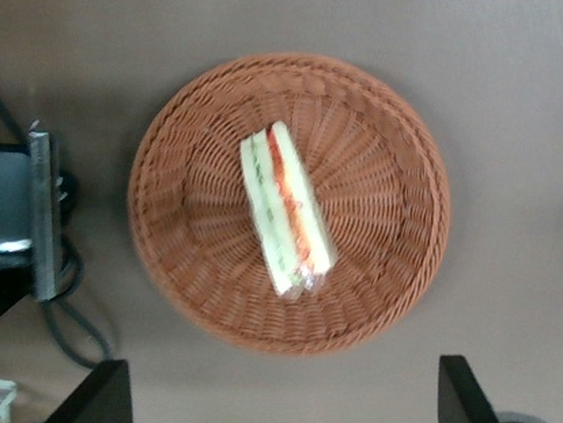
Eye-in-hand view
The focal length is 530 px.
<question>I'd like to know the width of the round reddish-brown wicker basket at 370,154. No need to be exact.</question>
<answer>29 centimetres</answer>
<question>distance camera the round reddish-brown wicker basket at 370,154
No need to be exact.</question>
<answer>51 centimetres</answer>
